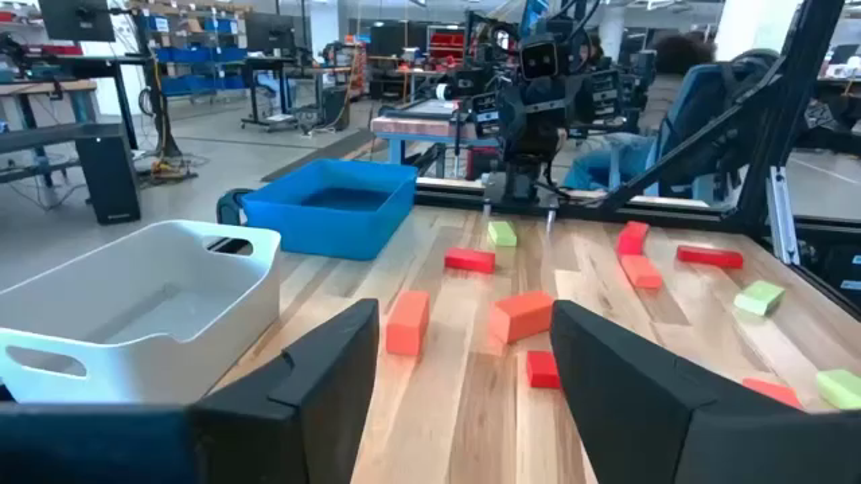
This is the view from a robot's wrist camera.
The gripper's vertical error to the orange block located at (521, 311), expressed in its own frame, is 13.9 centimetres down.
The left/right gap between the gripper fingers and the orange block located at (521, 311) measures 7.0 centimetres to the right.
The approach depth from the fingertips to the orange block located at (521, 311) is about 26.3 centimetres.
